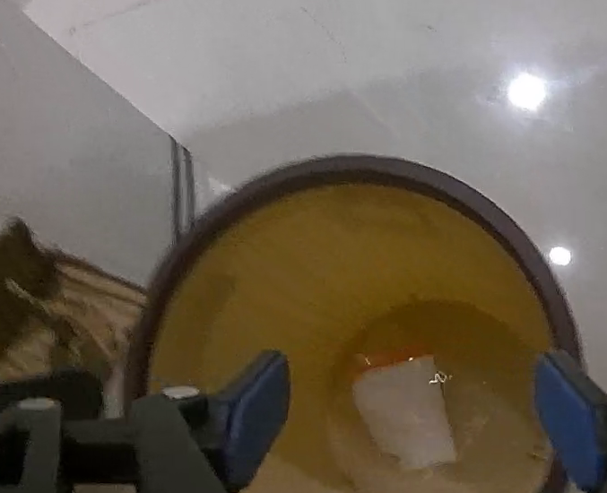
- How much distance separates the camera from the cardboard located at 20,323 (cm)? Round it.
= 22
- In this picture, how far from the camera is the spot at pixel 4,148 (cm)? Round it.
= 43
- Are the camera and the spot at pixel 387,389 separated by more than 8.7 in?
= yes
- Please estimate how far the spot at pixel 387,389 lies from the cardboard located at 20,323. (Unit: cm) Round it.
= 38
